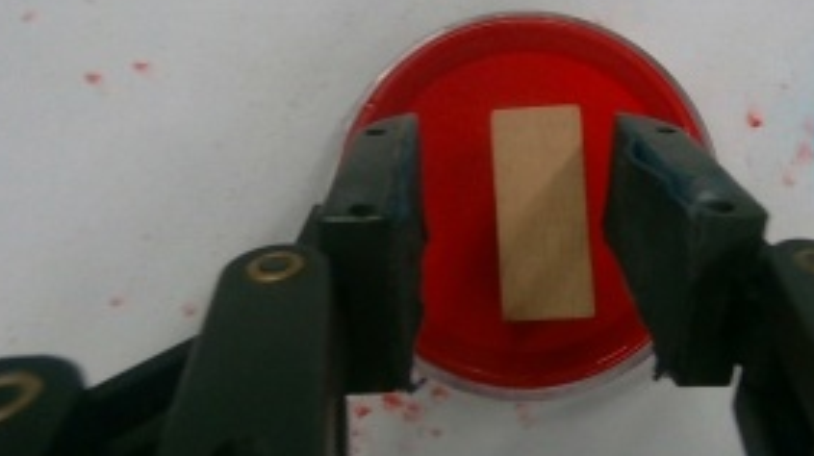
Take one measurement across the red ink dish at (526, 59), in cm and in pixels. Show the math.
Real size ≈ 7.7 cm
Edge pixels: (493, 18), (602, 380)
Size in the image = √((602 − 493)² + (380 − 18)²) = 378 px
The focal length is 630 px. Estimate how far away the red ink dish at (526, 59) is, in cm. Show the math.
Distance from the camera = focal length × real size / size in the image = 630 × 7.7 / 378 = 12.8 cm
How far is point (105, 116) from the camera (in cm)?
14.8
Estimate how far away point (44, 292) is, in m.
0.14
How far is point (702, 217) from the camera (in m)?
0.08
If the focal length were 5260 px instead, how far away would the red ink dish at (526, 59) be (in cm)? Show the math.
Distance from the camera = focal length × real size / size in the image = 5260 × 7.7 / 378 = 107.1 cm
